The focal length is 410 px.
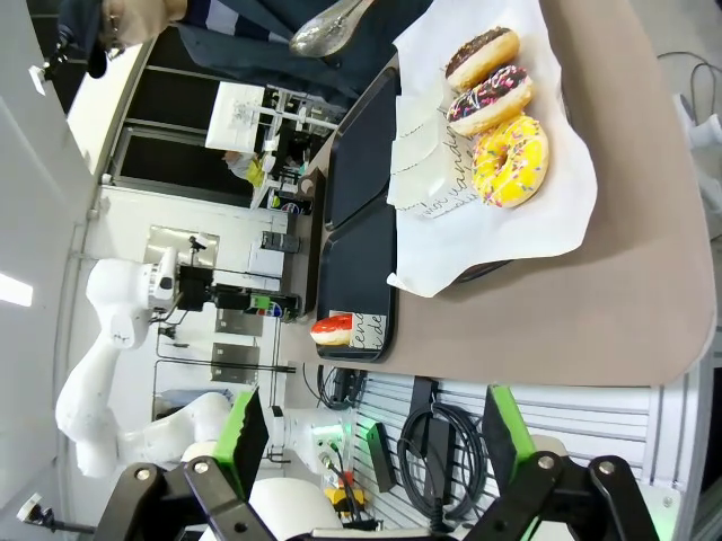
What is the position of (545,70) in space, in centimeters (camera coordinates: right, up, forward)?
(16.4, 18.6, 30.7)

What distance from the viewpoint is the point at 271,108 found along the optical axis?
257.2cm

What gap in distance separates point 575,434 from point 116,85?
13.423 ft

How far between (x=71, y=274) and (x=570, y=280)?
3.750 meters

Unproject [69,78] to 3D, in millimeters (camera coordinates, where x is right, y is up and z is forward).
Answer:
(-2687, 1841, 2733)

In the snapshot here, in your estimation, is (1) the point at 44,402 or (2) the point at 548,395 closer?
(2) the point at 548,395

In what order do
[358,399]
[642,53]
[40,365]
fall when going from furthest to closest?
[40,365] > [358,399] > [642,53]

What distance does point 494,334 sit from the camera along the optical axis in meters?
0.395

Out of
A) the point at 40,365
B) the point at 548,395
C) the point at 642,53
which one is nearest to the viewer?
the point at 642,53

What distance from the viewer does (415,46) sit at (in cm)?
55.3

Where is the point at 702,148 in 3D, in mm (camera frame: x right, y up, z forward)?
(368, 141, 314)

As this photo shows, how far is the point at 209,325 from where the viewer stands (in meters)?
3.373

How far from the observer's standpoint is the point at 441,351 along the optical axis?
476 millimetres

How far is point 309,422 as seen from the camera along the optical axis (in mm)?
1054

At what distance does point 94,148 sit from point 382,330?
3.510 m

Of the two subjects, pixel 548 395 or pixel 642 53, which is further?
pixel 548 395

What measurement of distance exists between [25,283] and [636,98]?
3.144 metres

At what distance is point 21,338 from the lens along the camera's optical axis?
2.095 m

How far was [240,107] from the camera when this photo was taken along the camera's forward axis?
2.492m

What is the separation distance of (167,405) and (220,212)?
179.8cm

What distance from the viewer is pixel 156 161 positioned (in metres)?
3.451

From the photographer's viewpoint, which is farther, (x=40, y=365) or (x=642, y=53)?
(x=40, y=365)

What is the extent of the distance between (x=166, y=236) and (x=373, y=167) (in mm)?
3180
